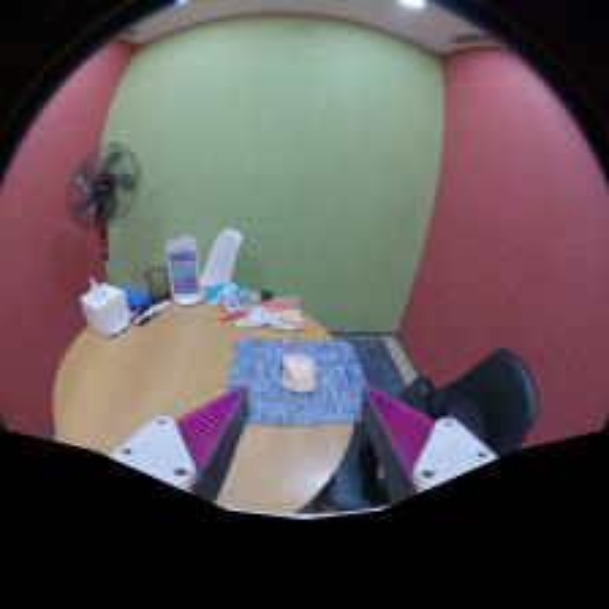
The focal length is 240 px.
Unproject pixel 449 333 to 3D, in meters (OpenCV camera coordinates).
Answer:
(0.895, 0.181, 1.267)

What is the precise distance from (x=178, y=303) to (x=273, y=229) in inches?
34.36

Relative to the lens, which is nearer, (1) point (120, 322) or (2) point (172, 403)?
(2) point (172, 403)

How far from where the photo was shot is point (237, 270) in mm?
1512

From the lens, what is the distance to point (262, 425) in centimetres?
38.6

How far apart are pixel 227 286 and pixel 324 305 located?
1.007 meters

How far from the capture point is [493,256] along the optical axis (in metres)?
0.913

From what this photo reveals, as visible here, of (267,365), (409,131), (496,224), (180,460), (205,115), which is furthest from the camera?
(409,131)

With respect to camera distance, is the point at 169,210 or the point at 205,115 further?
the point at 169,210

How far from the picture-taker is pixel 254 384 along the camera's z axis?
1.526ft

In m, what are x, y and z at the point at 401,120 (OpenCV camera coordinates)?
(0.613, -1.166, 1.074)

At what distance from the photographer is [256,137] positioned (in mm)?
1091

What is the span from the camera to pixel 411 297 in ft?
5.625

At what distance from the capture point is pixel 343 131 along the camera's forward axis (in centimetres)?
111.7

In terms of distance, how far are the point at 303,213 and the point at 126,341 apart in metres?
1.182

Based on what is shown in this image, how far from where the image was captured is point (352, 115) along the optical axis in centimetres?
105.8

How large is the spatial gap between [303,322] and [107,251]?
3.873 ft

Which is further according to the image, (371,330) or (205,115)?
(371,330)

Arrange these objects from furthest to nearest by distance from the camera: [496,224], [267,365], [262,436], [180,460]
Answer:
[496,224] → [267,365] → [262,436] → [180,460]

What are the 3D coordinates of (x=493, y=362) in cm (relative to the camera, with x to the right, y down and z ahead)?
(60.5, 19.0, 56.2)

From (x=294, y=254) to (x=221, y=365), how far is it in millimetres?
1107

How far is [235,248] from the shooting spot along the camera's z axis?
3.464 feet

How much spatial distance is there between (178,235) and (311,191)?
0.880 metres
